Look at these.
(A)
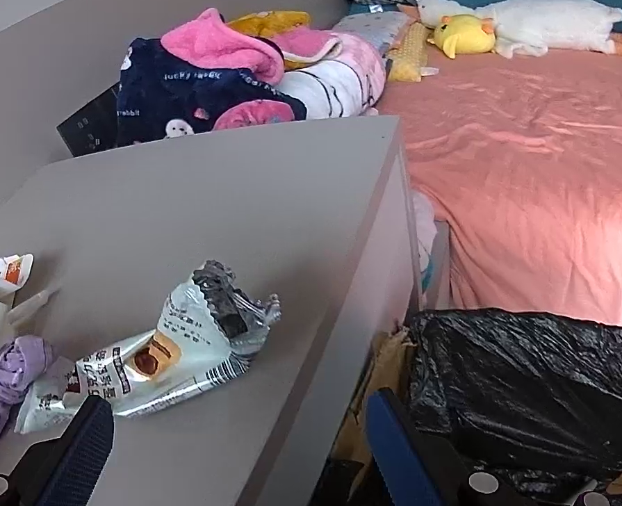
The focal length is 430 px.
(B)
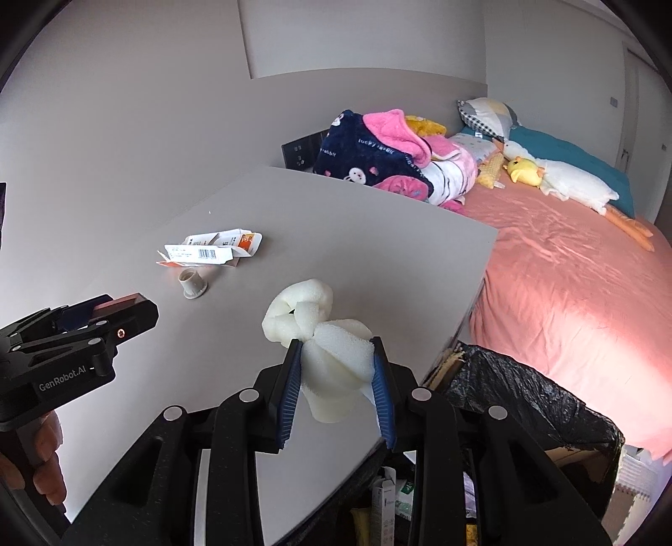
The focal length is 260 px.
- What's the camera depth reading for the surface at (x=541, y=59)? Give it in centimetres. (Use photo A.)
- 108.3cm.
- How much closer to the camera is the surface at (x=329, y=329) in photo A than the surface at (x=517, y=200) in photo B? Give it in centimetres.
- 67.2cm.
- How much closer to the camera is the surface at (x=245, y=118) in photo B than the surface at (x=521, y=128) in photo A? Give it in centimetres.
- 37.1cm.
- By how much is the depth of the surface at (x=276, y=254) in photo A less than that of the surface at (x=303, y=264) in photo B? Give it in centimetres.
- 4.7cm.
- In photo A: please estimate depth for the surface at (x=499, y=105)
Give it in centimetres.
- 90.4cm.
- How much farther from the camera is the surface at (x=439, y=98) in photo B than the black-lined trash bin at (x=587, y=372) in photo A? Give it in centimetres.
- 78.4cm.
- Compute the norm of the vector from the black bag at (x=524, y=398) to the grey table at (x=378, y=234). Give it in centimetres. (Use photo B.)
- 28.7cm.
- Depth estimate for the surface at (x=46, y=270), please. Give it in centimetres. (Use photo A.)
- 29.5cm.
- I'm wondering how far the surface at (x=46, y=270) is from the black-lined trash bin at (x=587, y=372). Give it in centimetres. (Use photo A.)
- 41.5cm.
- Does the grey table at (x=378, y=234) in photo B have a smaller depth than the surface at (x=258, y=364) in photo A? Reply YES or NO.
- NO.
